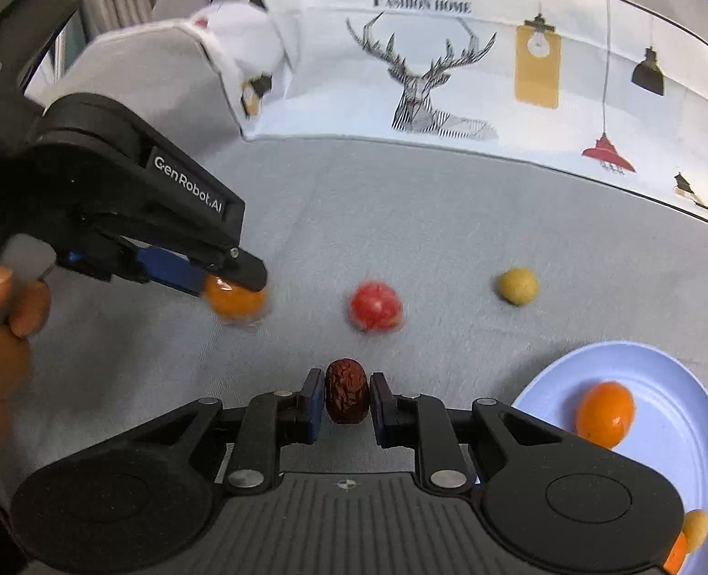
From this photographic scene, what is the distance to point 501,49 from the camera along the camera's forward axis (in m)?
0.335

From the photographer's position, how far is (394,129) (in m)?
0.367

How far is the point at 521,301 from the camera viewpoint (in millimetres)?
213

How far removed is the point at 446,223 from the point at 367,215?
65mm

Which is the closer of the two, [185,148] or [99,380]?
[99,380]

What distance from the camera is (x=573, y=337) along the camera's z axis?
0.198m

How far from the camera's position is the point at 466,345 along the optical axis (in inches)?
8.04

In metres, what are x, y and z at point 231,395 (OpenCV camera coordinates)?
(-0.074, 0.065, 0.191)

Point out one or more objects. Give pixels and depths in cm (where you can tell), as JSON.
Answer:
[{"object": "smooth orange fruit", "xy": [604, 414], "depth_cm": 13.6}, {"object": "white cloth", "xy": [488, 64], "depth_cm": 35.2}, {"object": "blue plate", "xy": [663, 371]}, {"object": "yellow-green fruit", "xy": [517, 287], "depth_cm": 21.2}]

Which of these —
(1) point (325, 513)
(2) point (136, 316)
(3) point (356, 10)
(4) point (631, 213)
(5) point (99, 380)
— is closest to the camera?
(1) point (325, 513)

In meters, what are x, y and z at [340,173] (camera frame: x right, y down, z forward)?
(-0.013, -0.110, 0.320)

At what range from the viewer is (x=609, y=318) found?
0.660ft

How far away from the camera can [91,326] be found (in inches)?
8.91

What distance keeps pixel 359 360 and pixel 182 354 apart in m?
0.120

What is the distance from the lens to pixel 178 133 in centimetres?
28.5

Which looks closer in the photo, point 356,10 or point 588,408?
point 588,408

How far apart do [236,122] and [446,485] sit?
0.424 meters

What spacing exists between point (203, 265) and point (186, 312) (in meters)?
0.108
